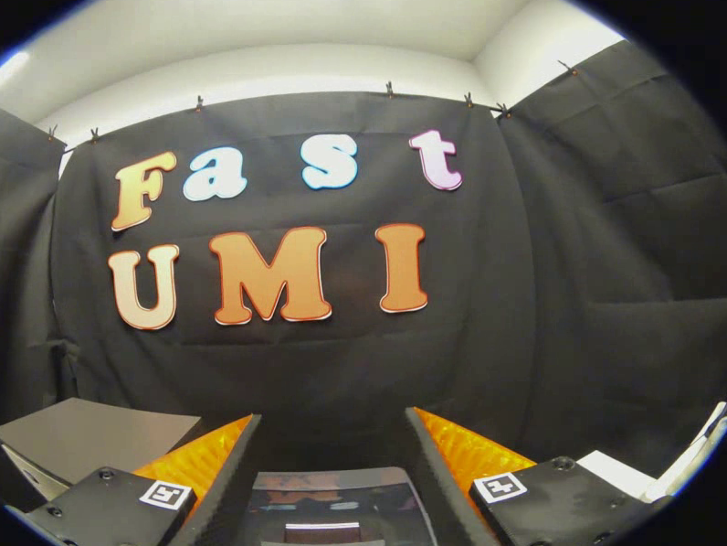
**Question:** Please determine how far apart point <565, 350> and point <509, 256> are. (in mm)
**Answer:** Roughly 466 millimetres.

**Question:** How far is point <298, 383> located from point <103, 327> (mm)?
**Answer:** Straight line: 775 millimetres.

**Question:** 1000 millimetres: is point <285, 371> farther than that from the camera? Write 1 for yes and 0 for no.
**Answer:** 0

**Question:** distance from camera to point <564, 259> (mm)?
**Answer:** Maybe 898 millimetres.

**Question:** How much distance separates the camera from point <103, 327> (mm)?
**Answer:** It's roughly 739 millimetres from the lens.

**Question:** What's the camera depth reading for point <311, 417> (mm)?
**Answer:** 841 millimetres, roughly.

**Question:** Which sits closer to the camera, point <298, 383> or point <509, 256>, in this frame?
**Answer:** The nearer one is point <298, 383>.

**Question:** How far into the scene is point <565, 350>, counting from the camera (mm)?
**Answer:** The depth is 856 millimetres.

